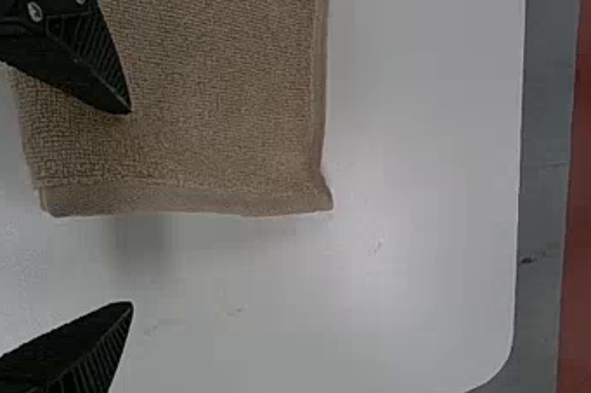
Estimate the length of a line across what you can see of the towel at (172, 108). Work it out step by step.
Real span ≈ 15.9 cm
Opposite edges: (19, 108), (324, 108)
Apparent span = 324 − 19 = 305 px
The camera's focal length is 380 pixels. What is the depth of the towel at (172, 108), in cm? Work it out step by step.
Distance from the camera = focal length × real span ÷ apparent span = 380 × 15.9 ÷ 305 = 19.8 cm
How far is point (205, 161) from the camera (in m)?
0.202
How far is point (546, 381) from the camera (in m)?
1.927
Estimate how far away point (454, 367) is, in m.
0.334
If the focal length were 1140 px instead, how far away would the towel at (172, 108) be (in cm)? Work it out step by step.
Distance from the camera = focal length × real span ÷ apparent span = 1140 × 15.9 ÷ 305 = 59.4 cm
